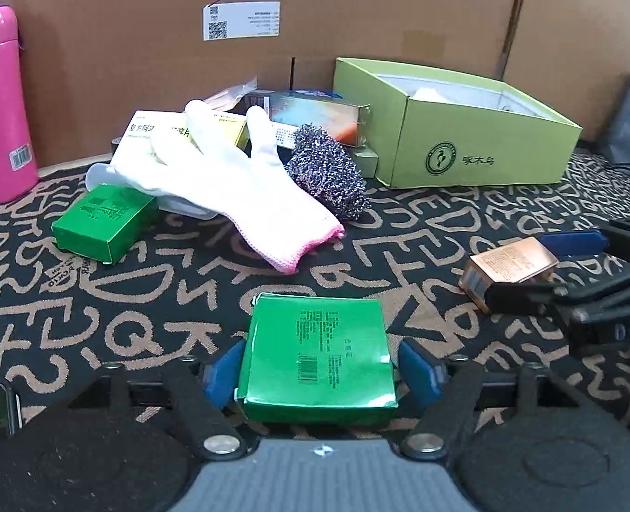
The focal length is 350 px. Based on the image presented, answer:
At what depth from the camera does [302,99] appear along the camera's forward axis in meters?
0.30

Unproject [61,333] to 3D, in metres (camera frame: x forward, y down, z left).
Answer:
(0.148, 0.043, 0.141)

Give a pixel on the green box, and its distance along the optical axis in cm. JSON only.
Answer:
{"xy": [318, 354], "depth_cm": 13.2}

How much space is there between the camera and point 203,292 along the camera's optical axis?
18.6 centimetres

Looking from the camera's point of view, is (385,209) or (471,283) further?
(385,209)

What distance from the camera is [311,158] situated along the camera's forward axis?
23.9cm

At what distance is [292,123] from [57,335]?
271mm

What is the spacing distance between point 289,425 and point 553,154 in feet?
1.34

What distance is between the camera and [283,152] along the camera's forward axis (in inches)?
10.72

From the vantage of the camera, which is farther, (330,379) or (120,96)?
(120,96)

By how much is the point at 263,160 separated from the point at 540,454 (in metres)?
0.23

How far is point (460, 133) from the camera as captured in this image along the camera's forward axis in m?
0.27

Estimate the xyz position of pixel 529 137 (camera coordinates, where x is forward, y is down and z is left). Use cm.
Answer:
(29.6, -12.8, -22.9)

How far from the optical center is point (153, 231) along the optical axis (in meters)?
0.22

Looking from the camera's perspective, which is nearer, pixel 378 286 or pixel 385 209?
pixel 378 286

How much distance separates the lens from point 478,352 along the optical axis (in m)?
0.17

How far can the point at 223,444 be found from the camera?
5.8 centimetres

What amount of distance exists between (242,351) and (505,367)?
14.0 centimetres
